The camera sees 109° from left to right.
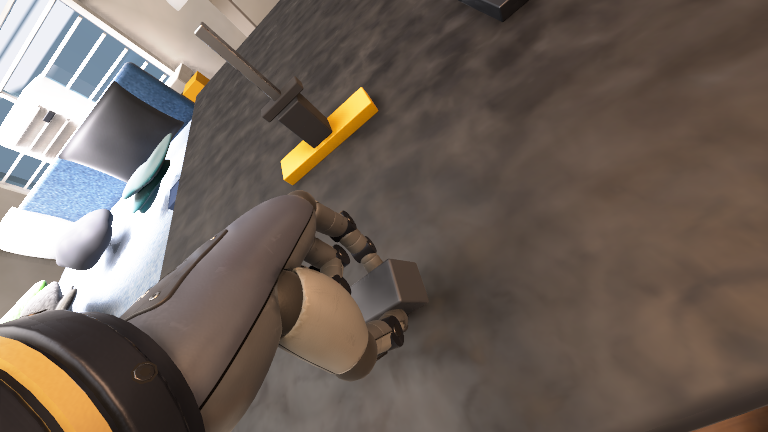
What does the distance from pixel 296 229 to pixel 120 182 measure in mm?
2751

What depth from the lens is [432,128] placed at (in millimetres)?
290

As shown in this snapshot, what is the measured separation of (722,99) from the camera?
16.7 cm

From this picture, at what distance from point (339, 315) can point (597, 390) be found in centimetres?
15.0

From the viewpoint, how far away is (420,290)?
180 millimetres

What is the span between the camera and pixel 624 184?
177mm

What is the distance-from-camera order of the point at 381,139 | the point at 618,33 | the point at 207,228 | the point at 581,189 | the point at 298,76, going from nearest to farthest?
the point at 581,189
the point at 618,33
the point at 381,139
the point at 207,228
the point at 298,76

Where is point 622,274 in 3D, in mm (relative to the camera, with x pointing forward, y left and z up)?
(161, -139, -34)

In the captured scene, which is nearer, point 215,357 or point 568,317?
point 215,357

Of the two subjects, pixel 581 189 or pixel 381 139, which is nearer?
pixel 581 189

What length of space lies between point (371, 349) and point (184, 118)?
2.34m

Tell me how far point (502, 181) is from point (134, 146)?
212.4cm

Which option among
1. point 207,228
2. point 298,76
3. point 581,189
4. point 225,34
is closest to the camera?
point 581,189

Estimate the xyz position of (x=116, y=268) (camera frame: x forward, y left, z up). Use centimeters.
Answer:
(147.0, 143.0, -28.1)

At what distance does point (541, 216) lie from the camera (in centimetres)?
19.7

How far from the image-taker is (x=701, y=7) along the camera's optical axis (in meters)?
0.19

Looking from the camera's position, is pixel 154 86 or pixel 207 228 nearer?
pixel 207 228

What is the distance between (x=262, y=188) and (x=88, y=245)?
1.67 meters

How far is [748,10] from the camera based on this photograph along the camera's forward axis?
0.584 feet

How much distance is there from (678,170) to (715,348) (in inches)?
3.88

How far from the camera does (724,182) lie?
0.15 m

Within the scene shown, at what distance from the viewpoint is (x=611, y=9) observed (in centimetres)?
23.1

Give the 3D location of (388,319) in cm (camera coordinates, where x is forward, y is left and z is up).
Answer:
(15.0, -0.2, -5.6)
